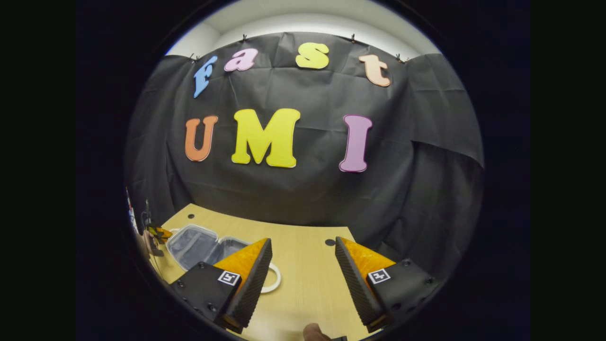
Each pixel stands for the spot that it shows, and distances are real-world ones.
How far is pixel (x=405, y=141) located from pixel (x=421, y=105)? 0.329 metres.
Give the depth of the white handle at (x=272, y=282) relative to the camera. 0.458 metres.
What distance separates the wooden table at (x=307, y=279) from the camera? 0.493 metres.
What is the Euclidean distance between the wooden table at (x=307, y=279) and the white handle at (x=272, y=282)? 0.135 metres.
